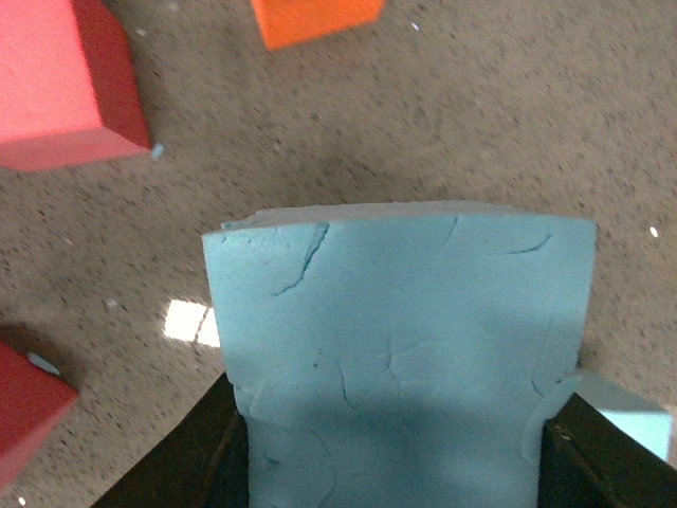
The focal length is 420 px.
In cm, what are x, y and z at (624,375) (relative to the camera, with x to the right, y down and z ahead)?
(17.4, 7.0, 25.4)

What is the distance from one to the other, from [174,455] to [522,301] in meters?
0.059

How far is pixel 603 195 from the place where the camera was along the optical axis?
0.816ft

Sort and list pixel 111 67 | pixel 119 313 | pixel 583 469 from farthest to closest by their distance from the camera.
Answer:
pixel 119 313
pixel 111 67
pixel 583 469

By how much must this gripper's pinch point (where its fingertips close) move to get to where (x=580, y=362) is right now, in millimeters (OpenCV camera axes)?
(134, 42, 147)

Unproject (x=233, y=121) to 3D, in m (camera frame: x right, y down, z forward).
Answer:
(-0.053, -0.070, 0.213)

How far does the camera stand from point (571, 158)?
0.244 metres

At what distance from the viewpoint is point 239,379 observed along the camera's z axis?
0.235 ft

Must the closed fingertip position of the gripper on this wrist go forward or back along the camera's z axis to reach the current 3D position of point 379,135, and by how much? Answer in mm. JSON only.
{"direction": "forward", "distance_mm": 125}

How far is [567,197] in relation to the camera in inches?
9.66

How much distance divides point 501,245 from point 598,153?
228mm

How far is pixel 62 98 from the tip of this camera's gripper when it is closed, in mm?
140

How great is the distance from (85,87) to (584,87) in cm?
25.5

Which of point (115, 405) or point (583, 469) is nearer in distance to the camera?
point (583, 469)

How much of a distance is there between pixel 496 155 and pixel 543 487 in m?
0.202

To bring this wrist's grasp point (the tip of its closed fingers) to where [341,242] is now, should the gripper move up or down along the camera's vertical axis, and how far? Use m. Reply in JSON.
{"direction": "up", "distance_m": 0.021}

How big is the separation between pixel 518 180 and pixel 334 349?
20.8cm

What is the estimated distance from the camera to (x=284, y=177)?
8.59 inches

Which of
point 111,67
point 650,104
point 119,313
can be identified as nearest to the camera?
point 111,67

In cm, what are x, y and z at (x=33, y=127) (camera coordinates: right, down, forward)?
(-10.8, -4.7, 14.8)

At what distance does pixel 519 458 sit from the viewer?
0.071 meters

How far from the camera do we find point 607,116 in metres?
0.246

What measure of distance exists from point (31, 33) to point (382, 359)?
0.545ft

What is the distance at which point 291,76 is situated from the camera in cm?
21.7

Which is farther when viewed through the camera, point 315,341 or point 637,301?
point 637,301

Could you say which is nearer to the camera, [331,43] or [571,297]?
[571,297]

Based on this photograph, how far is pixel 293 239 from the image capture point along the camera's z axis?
6.7 centimetres
